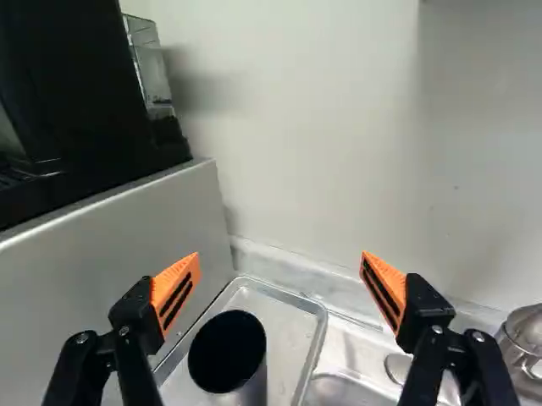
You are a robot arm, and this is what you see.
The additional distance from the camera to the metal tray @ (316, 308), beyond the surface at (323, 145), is nine centimetres.
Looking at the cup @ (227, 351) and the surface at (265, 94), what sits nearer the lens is the cup @ (227, 351).
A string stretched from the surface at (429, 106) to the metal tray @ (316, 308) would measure forty centimetres.
